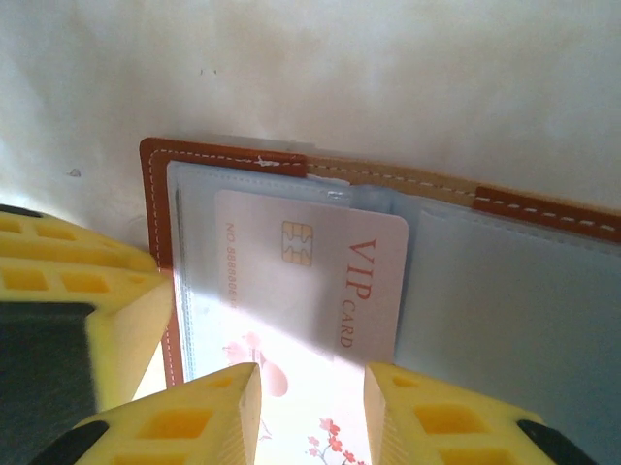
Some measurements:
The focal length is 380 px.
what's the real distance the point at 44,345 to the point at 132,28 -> 94 millimetres
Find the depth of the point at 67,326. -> 73 millimetres
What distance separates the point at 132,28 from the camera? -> 114 millimetres
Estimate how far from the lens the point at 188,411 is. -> 70 millimetres
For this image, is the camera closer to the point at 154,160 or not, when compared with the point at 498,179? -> no
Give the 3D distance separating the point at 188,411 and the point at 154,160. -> 82 millimetres
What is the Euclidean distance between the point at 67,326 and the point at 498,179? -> 95 millimetres
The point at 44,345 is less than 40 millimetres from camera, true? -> no
